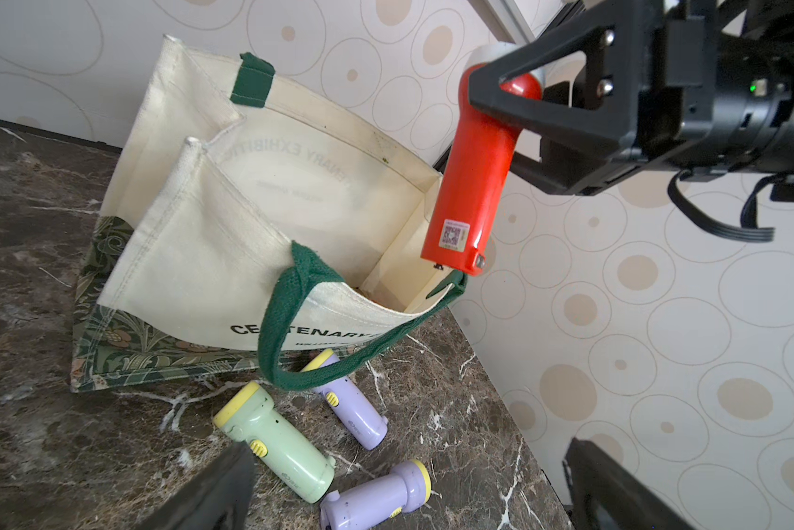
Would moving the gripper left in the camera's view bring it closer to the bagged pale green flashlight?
yes

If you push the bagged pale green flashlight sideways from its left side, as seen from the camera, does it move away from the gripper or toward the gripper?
toward the gripper

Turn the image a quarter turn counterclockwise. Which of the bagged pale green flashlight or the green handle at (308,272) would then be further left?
the green handle

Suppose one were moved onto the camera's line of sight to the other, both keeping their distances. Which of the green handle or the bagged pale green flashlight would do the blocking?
the green handle

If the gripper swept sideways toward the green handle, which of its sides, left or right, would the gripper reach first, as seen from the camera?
right

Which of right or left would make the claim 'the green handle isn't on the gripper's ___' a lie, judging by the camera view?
left

